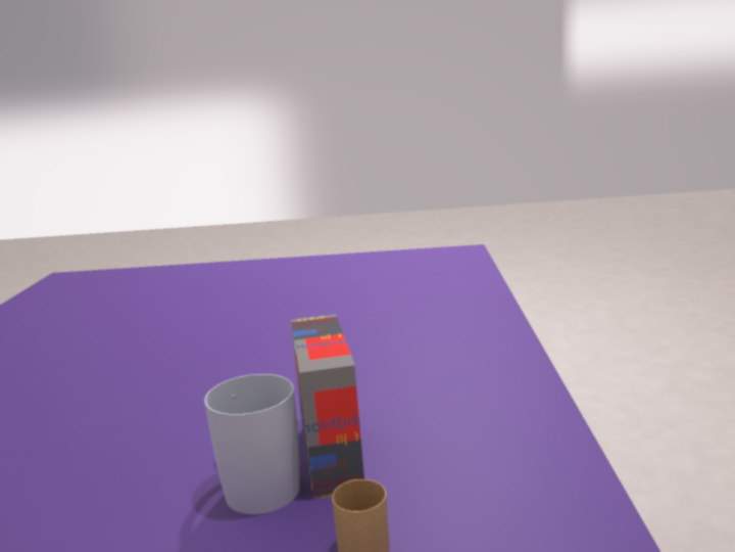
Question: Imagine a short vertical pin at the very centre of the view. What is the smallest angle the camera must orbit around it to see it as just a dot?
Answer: 73°

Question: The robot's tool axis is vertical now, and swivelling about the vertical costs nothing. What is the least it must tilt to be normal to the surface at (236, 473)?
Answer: 87°

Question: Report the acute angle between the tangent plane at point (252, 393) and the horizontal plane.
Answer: 89°

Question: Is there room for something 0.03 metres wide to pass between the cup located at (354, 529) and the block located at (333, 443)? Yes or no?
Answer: yes

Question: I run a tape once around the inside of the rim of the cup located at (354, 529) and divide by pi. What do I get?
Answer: 0.05 metres

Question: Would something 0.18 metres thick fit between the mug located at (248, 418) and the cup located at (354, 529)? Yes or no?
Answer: no

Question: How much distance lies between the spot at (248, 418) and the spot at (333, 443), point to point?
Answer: 0.10 metres

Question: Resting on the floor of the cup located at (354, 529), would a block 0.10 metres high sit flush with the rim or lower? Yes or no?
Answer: no

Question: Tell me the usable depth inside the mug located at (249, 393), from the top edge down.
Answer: 0.12 metres

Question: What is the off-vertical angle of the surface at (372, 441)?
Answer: 90°

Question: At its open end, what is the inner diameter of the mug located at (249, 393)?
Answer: 0.09 metres

